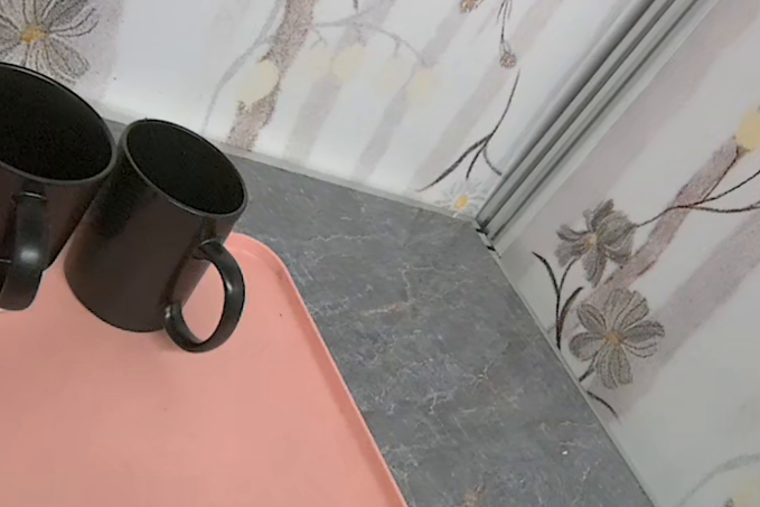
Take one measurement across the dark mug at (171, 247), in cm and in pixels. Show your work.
Actual size ≈ 12.0 cm
Edges: (132, 331), (218, 149)
Apparent size = √((218 - 132)² + (331 - 149)²) = 201 px
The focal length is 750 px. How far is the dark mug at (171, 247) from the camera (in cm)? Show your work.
Distance = focal length · actual size / apparent size = 750 · 12.0 / 201 = 44.8 cm
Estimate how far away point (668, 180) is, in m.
0.821
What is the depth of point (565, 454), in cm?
67.1
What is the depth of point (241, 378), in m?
0.498
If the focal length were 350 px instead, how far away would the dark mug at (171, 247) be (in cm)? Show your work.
Distance = focal length · actual size / apparent size = 350 · 12.0 / 201 = 20.9 cm
